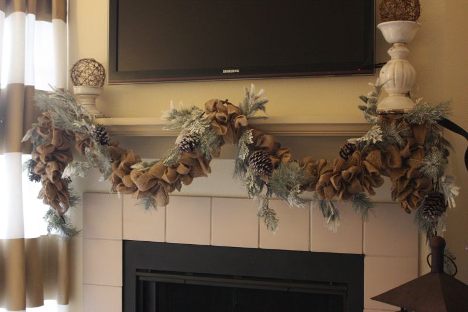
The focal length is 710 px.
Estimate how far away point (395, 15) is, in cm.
254.0
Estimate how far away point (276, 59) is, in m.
2.744
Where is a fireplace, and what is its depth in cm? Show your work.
Location: (238, 279)
Edge pixels: (124, 276), (363, 283)
Apparent span = √((363 - 124)² + (283 - 276)²) = 239 px
True span ≈ 97.3 cm
Distance = focal length · true span / apparent span = 710 · 97.3 / 239 = 289.1 cm
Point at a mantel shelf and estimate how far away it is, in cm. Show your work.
Location: (259, 124)
Edge pixels: (97, 122), (369, 127)
Apparent span = √((369 - 97)² + (127 - 122)²) = 272 px
True span ≈ 98.6 cm
Distance = focal length · true span / apparent span = 710 · 98.6 / 272 = 257.4 cm
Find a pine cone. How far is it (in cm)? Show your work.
Location: (433, 206)
Edge pixels: (426, 219), (440, 192)
Apparent span = √((440 - 426)² + (219 - 192)²) = 30 px
True span ≈ 10.2 cm
Distance = focal length · true span / apparent span = 710 · 10.2 / 30 = 241.4 cm
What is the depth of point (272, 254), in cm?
282.1
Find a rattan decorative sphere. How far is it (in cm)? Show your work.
Location: (88, 73)
Edge pixels: (71, 71), (105, 75)
Apparent span = √((105 - 71)² + (75 - 71)²) = 34 px
True span ≈ 14.1 cm
Distance = focal length · true span / apparent span = 710 · 14.1 / 34 = 294.4 cm
